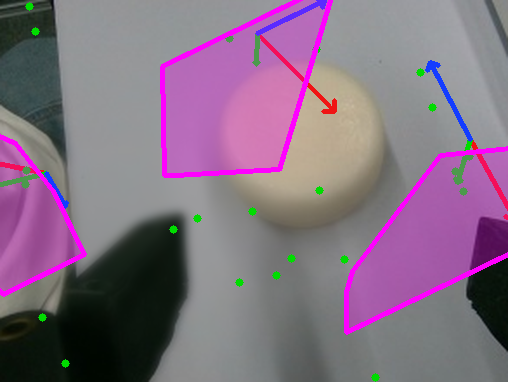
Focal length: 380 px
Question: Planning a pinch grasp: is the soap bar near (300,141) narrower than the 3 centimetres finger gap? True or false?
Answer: False

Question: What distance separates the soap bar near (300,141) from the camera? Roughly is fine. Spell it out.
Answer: Fourteen centimetres

